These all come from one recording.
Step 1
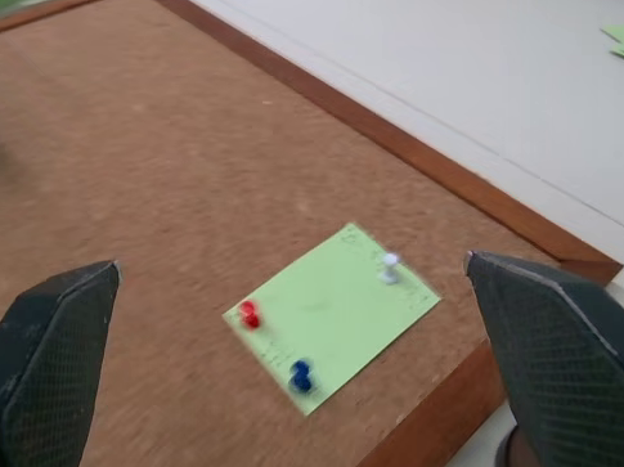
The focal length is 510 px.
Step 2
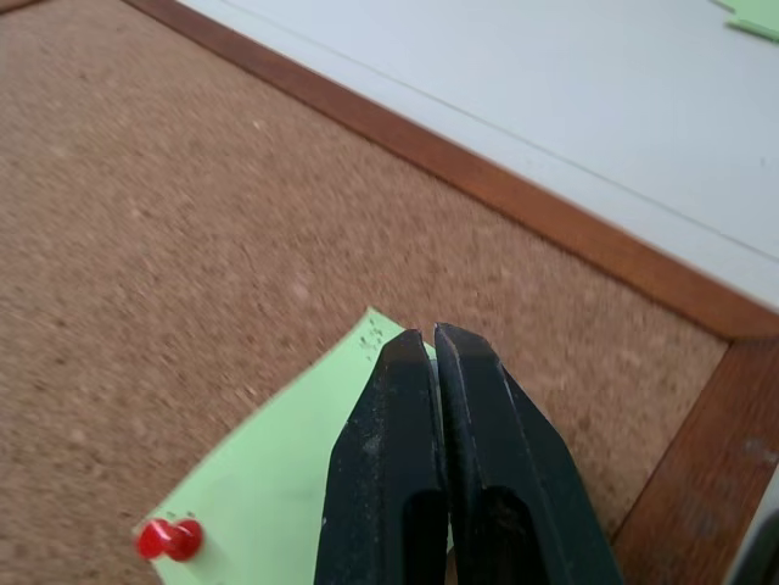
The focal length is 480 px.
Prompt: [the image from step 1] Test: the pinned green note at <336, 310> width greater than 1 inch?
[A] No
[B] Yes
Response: B

